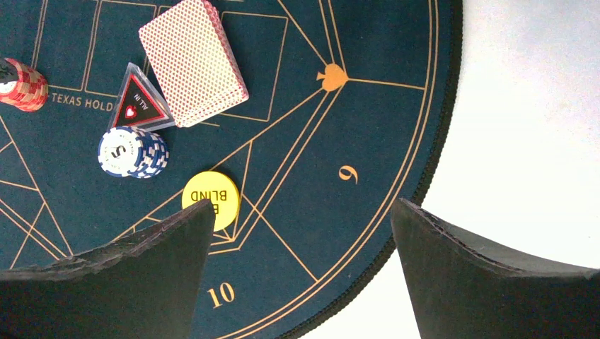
| the yellow disc side-to-side offset from the jaws | Left 0.075 m |
| required lateral move for the pink-red-backed card deck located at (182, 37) | Left |
| the pink-red-backed card deck depth along approach from the fingertips | 0.164 m |
